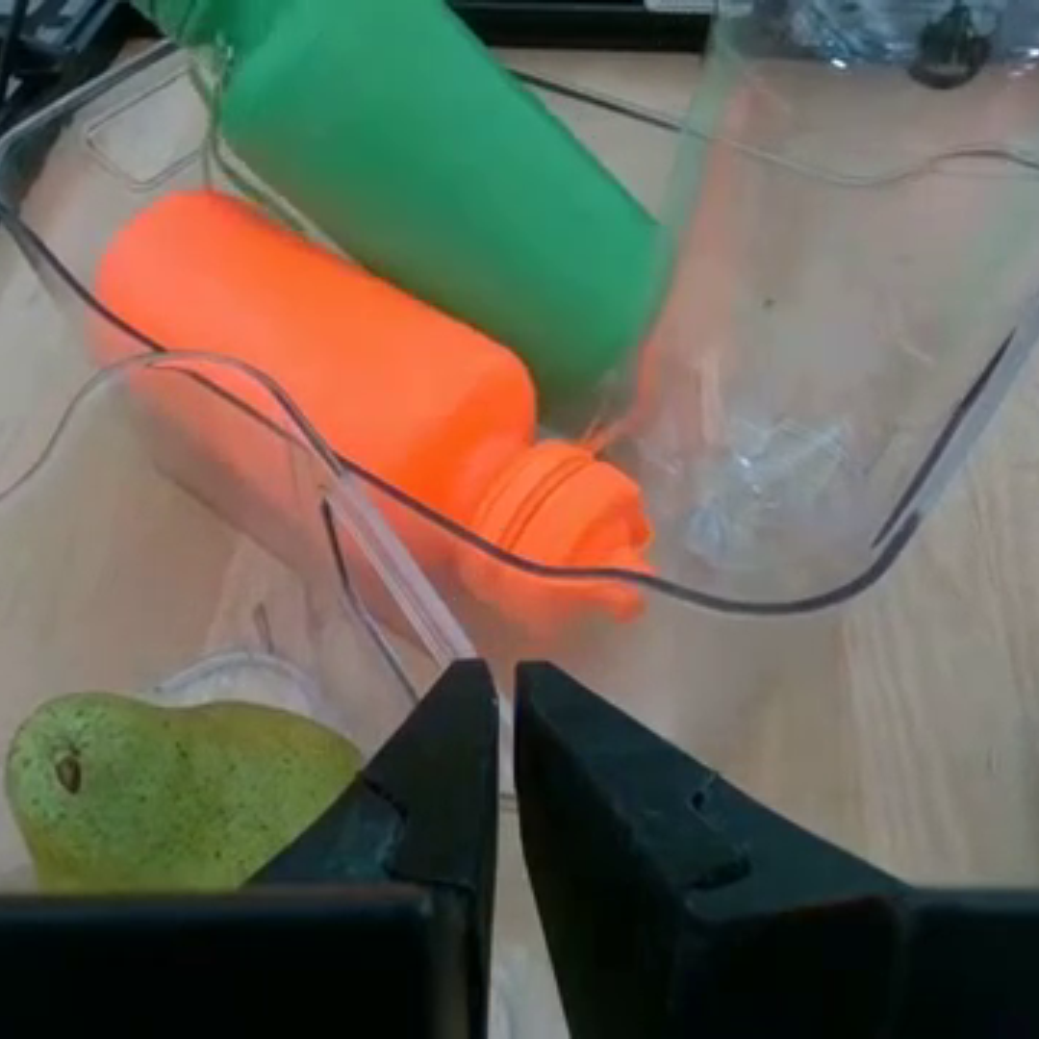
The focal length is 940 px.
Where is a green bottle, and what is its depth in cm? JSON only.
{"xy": [379, 116], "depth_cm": 27.2}
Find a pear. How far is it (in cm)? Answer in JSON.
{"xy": [165, 795], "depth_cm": 16.4}
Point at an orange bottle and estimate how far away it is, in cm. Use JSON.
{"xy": [411, 391], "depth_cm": 24.6}
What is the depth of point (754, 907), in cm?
5.5
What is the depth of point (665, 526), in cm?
30.1
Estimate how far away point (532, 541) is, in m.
0.234
